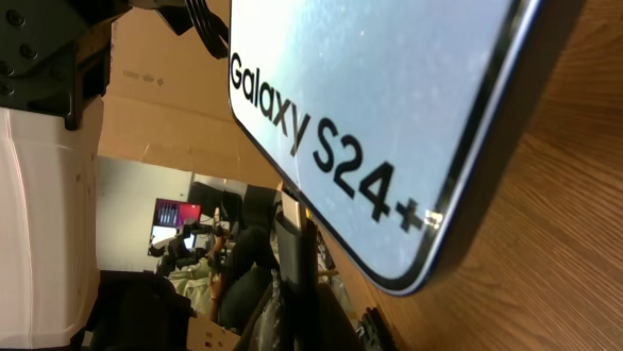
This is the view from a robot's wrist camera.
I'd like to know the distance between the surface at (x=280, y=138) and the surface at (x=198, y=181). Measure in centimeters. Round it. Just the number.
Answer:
383
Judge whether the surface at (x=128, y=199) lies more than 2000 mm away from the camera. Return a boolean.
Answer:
True
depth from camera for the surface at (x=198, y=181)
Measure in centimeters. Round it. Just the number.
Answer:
371
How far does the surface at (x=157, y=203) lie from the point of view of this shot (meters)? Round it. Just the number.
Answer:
3.46
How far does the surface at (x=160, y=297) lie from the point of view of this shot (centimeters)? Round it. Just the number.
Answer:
31
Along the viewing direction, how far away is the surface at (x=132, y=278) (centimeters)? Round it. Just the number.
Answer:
32
